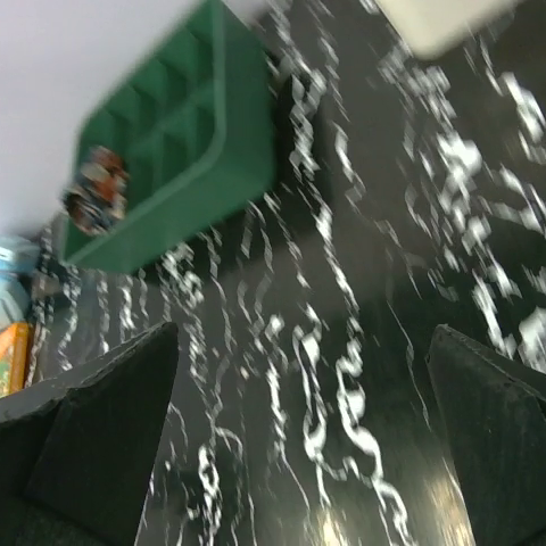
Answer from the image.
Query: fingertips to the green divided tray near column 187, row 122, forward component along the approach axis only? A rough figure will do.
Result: approx. 15 inches
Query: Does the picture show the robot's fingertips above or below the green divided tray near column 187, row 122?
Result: below
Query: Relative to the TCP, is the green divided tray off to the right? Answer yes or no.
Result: no
